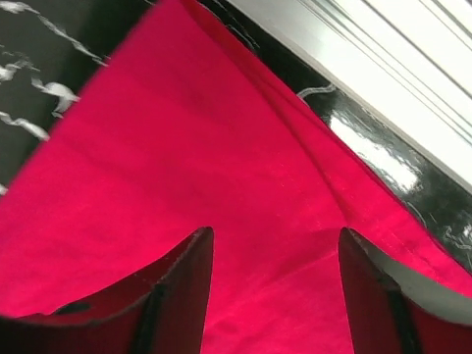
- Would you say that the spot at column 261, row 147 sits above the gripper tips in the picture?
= Yes
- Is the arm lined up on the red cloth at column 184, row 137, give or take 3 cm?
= No
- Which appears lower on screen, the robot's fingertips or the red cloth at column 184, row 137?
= The robot's fingertips
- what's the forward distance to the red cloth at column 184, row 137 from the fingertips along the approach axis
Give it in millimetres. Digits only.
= 59
